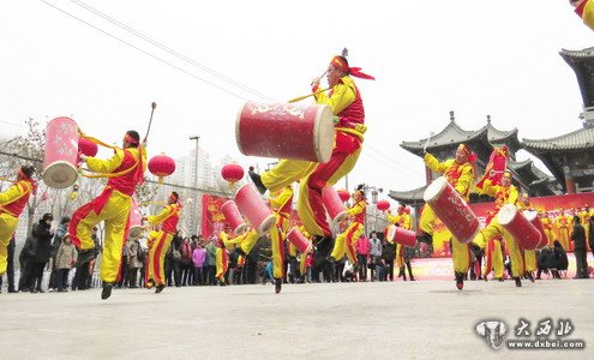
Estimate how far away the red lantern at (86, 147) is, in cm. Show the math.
Endpoints: (78, 147), (98, 147)
Actual span ≈ 24.8 cm
Apparent span = 98 - 78 = 20 px
Focal length ≈ 480 px
Depth = focal length × actual span / apparent span = 480 × 24.8 / 20 = 595.2 cm
